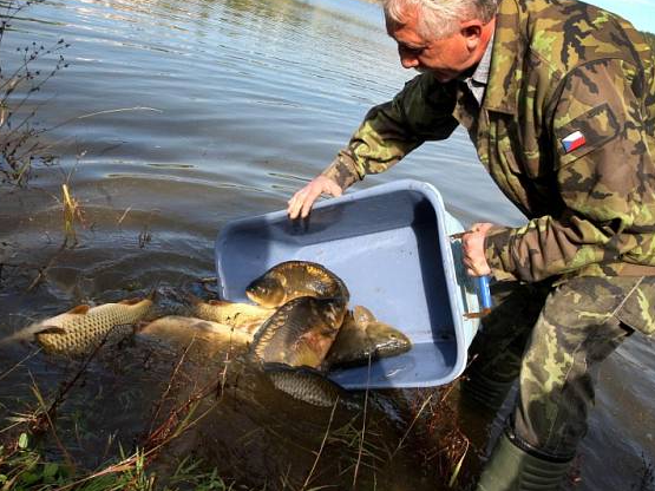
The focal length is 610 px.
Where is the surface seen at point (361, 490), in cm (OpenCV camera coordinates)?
(18, 132, 343)

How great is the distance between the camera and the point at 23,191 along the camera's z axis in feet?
18.0

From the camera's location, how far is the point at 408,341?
4.32m

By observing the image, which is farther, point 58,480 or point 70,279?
point 70,279

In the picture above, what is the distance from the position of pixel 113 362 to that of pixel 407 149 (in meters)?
2.33

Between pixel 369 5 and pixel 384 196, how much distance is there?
257ft

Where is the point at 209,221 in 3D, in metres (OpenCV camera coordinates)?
(-1.18, -0.25, 6.12)

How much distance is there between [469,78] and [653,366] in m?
4.41

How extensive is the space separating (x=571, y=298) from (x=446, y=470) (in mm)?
1451

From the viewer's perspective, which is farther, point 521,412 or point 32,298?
point 32,298

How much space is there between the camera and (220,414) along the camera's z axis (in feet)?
11.9

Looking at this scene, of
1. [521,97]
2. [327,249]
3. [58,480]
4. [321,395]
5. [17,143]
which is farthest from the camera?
[17,143]

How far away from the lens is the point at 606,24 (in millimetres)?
2696

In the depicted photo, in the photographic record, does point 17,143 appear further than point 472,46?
Yes

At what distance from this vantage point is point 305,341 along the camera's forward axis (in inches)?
157

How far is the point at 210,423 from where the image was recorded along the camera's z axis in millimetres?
3543

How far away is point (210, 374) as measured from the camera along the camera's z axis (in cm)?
393

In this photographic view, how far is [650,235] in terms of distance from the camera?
2.71 meters

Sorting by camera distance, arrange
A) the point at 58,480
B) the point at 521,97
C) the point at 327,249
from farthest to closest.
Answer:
the point at 327,249 → the point at 521,97 → the point at 58,480

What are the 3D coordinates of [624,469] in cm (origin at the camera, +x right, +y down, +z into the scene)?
(209, 156, 444)

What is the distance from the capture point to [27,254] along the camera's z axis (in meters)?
4.59

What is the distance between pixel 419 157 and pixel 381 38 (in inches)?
986

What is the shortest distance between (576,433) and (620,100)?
159cm
